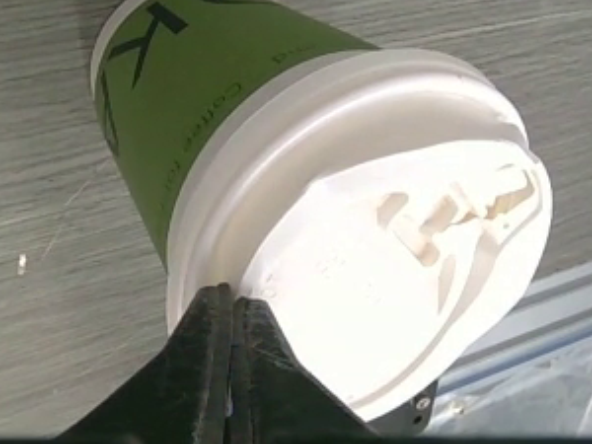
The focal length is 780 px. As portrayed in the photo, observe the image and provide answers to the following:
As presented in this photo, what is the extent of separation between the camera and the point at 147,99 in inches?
7.40

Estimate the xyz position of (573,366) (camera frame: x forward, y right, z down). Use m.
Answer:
(0.501, 0.175, 0.092)

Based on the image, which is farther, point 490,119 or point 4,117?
point 4,117

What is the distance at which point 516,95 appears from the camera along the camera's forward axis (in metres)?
0.345

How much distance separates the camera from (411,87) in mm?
145

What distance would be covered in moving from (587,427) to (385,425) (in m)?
0.220

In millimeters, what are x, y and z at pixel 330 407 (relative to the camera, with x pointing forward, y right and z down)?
(91, 4, 22)

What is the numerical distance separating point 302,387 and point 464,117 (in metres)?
0.071

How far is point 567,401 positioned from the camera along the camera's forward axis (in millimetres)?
525

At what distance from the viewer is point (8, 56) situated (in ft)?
0.740

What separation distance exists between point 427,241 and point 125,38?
108 millimetres

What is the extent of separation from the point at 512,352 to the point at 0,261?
310mm

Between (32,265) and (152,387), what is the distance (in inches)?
7.38

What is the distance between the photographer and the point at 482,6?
1.013 feet

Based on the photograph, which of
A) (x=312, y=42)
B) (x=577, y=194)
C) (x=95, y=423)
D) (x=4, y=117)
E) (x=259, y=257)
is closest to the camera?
(x=95, y=423)

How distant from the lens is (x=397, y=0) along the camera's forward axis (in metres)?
0.287

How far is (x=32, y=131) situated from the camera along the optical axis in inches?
9.51

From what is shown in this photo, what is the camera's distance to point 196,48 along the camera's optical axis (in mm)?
186

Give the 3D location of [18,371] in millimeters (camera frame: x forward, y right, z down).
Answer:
(288, -106, 57)

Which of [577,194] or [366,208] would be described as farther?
[577,194]

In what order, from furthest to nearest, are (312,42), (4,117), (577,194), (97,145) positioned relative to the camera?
(577,194) > (97,145) > (4,117) > (312,42)

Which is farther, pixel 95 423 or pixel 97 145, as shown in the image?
pixel 97 145

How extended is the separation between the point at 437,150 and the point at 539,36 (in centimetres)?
21.8
